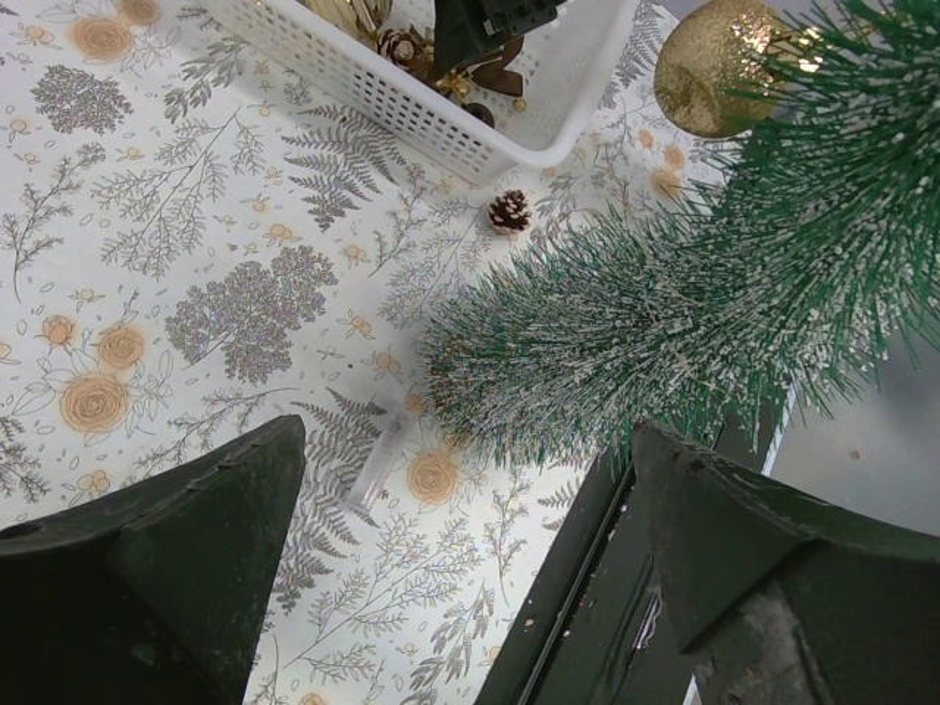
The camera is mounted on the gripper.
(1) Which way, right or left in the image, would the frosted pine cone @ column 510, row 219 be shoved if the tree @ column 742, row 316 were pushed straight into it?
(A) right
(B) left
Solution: B
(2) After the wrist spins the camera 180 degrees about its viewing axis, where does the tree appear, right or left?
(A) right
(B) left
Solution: B
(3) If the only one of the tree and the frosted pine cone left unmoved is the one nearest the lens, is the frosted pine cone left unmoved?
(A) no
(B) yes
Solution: A
